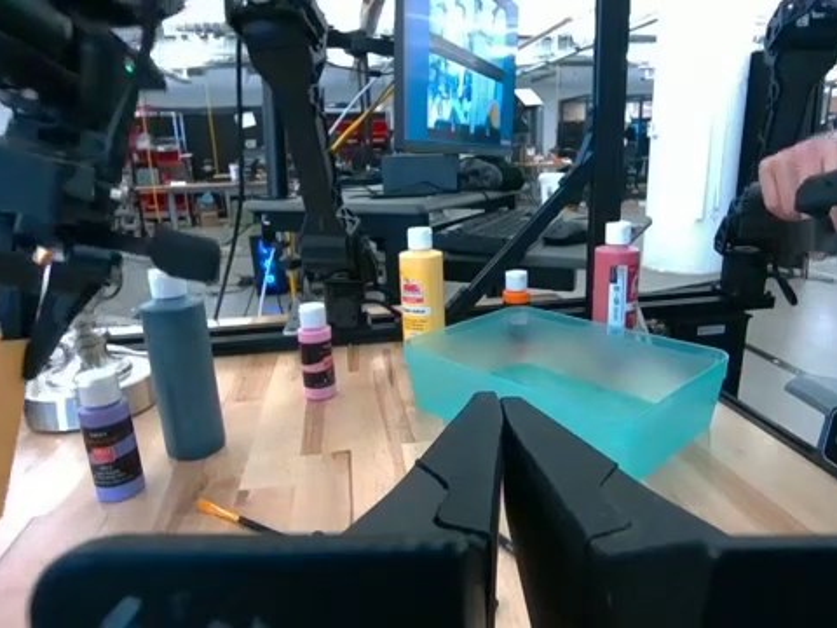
[INFO] the purple bottle left or right of hand: Left.
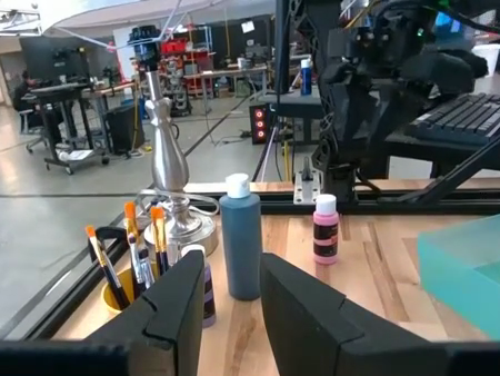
[INFO] the blue bottle at (241, 220) left or right of hand: Right.
